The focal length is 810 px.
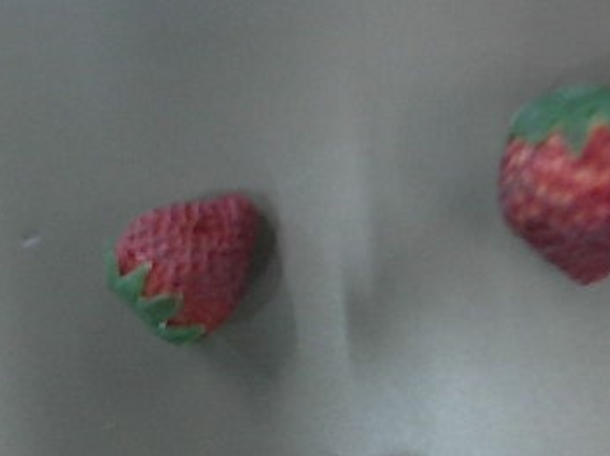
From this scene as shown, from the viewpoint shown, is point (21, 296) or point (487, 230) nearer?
point (487, 230)

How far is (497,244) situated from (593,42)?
4.6cm

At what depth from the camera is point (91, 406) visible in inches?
8.61

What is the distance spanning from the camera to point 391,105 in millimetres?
181

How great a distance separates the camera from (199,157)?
19.7 cm

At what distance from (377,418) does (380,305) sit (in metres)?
0.03

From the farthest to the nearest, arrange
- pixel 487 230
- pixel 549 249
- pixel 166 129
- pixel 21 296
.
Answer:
1. pixel 21 296
2. pixel 166 129
3. pixel 487 230
4. pixel 549 249

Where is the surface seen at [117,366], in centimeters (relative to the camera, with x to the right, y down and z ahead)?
(-5.0, 3.7, 21.4)

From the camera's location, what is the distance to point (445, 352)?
18.6 cm

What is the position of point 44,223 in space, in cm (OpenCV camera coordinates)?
(-6.8, -0.1, 21.4)

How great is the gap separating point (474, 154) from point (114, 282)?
8.3 centimetres

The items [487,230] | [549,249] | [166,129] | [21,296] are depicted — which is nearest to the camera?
[549,249]

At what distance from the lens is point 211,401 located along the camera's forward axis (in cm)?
20.7

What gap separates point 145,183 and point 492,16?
91mm

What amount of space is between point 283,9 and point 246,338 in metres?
0.08

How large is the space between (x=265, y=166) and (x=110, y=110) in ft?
0.14

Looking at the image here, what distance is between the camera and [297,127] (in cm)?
18.8

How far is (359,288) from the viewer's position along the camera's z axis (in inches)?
7.47

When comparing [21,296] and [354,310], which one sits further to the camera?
[21,296]

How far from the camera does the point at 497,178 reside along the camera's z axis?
0.576 feet

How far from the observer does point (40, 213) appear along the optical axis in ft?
0.70

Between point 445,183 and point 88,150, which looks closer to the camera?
point 445,183

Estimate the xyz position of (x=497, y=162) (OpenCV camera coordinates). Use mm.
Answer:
(42, -14, 175)
